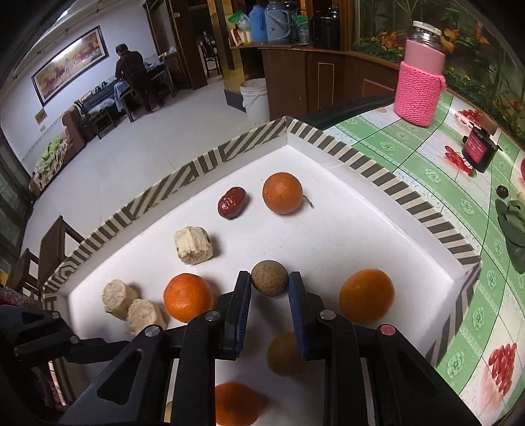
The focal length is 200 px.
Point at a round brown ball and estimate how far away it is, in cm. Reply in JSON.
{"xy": [268, 274], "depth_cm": 11.3}
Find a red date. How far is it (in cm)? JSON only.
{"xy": [232, 203], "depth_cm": 15.4}
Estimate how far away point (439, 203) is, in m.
0.15
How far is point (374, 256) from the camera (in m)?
0.13
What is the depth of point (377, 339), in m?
0.06
